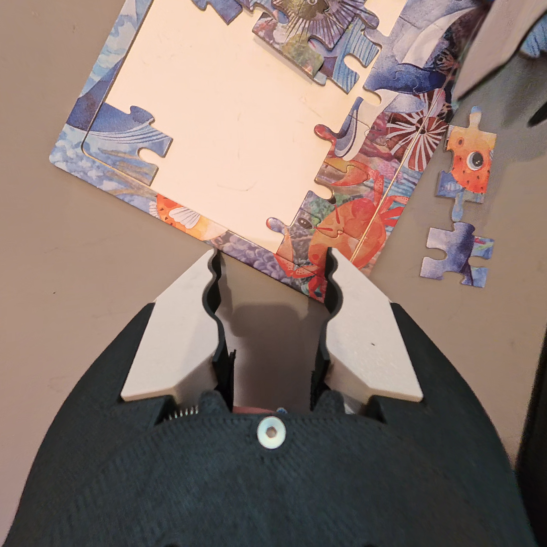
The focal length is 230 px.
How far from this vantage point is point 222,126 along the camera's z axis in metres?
0.148

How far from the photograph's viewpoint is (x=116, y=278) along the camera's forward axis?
0.150m

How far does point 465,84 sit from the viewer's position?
0.121 meters

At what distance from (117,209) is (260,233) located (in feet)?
0.306

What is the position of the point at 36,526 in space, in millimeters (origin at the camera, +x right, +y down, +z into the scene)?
(-42, 45, 41)

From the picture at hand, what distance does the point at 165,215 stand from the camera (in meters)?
0.150

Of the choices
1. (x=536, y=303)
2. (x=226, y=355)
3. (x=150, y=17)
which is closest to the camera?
(x=226, y=355)

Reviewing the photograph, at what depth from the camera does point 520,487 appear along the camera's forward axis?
0.166 m

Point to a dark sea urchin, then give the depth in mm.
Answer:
(310, 17), 146 mm

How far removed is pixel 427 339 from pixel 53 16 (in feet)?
0.870

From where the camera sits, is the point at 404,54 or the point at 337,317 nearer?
the point at 337,317

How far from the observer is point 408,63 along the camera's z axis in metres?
0.151

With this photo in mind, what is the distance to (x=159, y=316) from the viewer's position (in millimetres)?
84

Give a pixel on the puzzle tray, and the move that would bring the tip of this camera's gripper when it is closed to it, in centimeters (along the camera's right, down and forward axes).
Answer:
(236, 133), offset (-2.4, -7.5, -0.3)

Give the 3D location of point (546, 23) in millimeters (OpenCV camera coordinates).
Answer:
(181, -165, 152)

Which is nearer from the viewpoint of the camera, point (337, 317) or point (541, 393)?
point (337, 317)

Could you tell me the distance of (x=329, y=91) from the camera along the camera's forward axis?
15.0cm

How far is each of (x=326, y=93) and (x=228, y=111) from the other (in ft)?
0.214

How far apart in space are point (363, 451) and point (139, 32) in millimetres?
233
